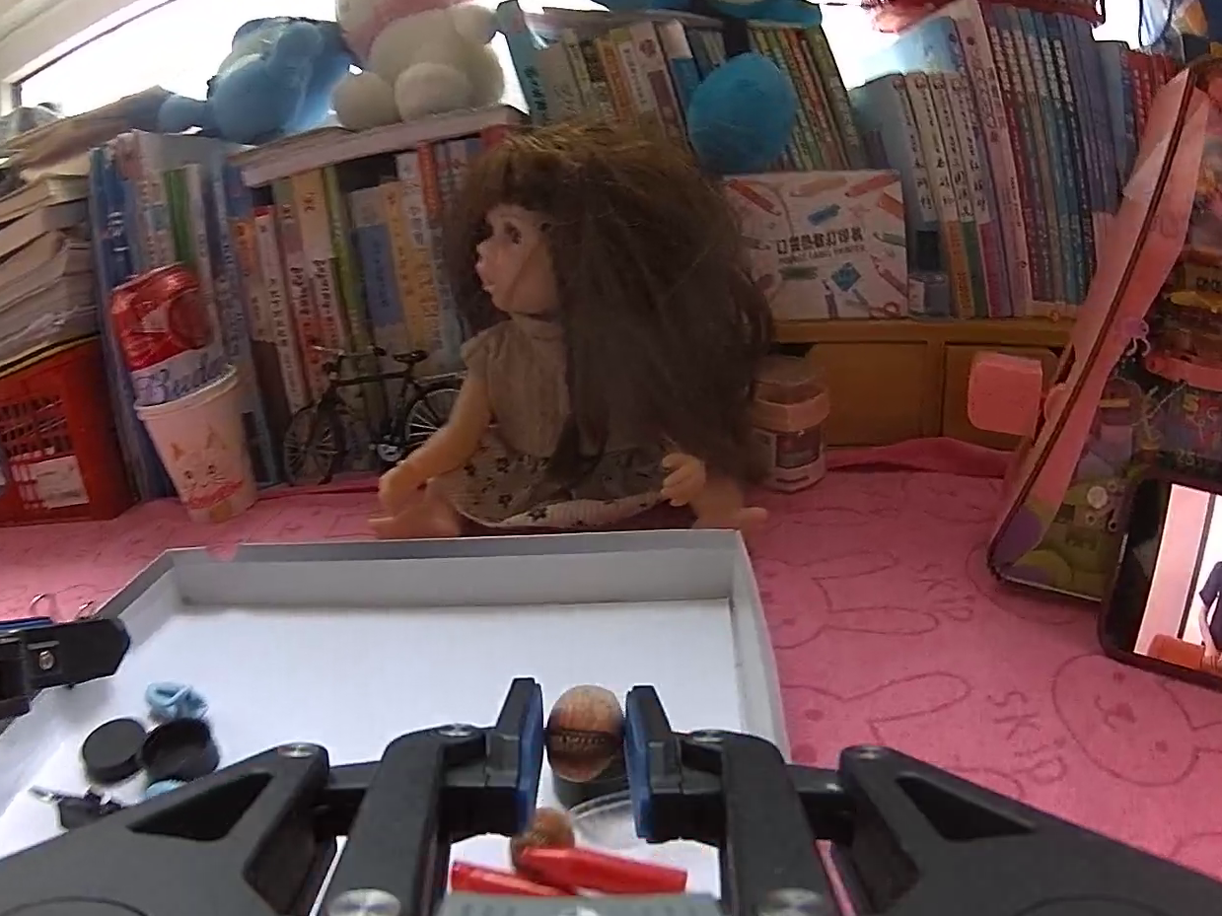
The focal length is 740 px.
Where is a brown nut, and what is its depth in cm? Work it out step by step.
Pixel: (588, 719)
Edge pixels: (584, 685), (584, 781)
Apparent span = 781 - 685 = 96 px
True span ≈ 1.7 cm
Distance = focal length · true span / apparent span = 740 · 1.7 / 96 = 13.1 cm
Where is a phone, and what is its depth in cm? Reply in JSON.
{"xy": [1185, 590], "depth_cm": 22.3}
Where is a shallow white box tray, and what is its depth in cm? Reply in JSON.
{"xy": [346, 648], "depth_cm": 31.6}
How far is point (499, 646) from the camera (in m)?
0.308
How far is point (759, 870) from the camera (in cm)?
6.3
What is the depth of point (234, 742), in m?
0.259
